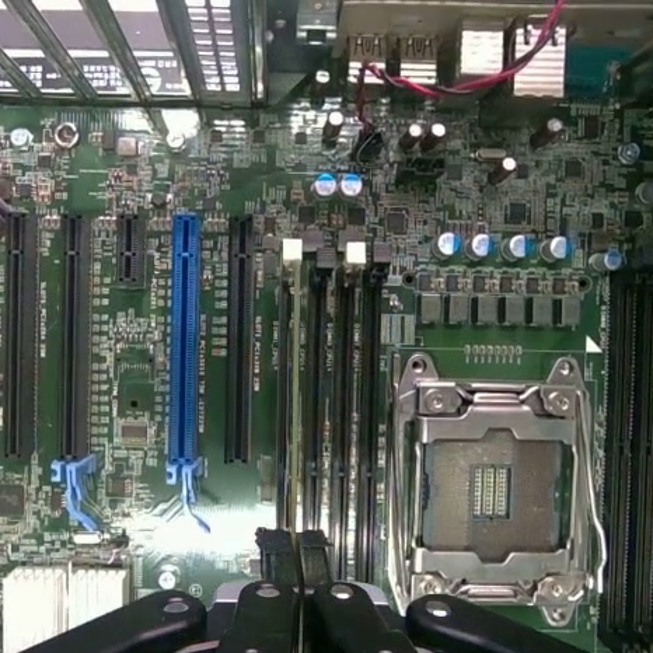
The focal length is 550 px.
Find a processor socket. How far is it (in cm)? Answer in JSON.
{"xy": [498, 521], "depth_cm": 20.7}
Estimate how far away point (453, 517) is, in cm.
20.7
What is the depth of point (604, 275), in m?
0.208
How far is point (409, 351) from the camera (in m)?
0.208
